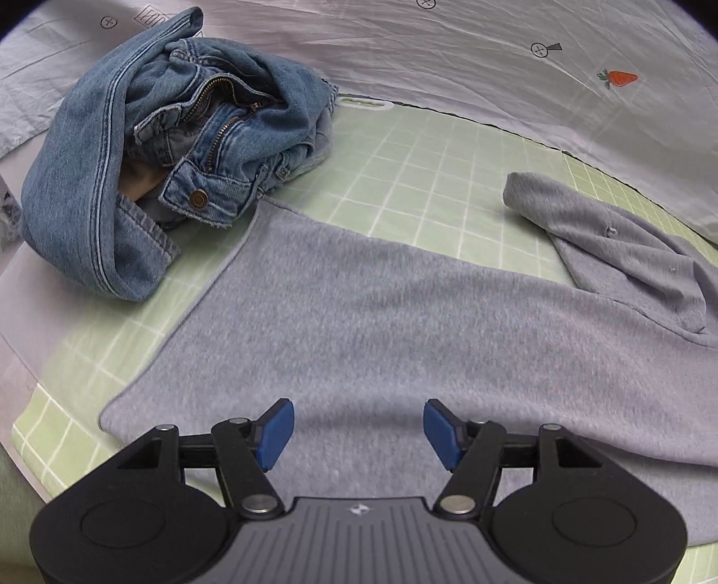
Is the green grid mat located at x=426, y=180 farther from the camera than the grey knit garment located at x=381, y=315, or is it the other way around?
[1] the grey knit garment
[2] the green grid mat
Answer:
2
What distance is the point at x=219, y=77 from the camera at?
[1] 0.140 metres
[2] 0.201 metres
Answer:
2
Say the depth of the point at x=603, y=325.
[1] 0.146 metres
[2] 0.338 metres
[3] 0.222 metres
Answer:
3
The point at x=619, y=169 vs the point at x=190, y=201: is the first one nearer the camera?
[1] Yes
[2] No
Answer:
2
